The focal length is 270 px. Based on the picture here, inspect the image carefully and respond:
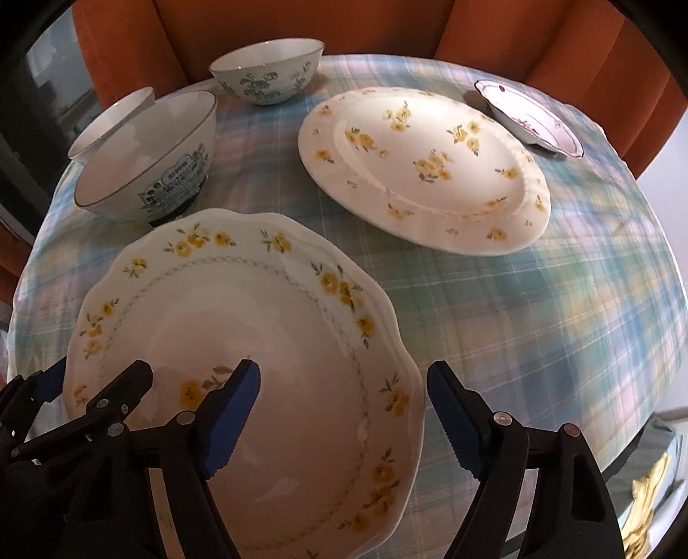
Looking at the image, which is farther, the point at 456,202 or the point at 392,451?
the point at 456,202

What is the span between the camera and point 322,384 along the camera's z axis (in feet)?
0.394

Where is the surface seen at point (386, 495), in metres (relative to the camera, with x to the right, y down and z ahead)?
(0.018, 0.082, 0.085)

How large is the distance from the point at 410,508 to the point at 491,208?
19.7 cm

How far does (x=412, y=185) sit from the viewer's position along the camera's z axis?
0.177 meters

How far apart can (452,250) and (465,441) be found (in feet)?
0.297

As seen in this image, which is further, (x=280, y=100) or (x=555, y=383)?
(x=280, y=100)

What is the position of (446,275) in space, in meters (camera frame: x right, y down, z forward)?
(0.065, -0.012, 0.156)

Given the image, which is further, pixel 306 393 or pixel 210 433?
pixel 306 393

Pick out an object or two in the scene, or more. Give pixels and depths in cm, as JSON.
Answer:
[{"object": "table", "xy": [537, 323], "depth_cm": 14.5}, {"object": "deep scalloped plate", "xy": [257, 318], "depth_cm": 13.3}, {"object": "small dish", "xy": [533, 120], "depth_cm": 25.0}]

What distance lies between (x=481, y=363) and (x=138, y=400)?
191 millimetres

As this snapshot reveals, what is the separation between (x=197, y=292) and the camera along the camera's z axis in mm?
136

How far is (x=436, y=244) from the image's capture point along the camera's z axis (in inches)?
4.95

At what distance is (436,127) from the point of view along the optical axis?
201 mm

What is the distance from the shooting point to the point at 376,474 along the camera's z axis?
95mm

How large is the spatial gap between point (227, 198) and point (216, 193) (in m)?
0.013

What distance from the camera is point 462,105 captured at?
193 mm

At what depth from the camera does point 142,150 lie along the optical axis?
0.150 meters
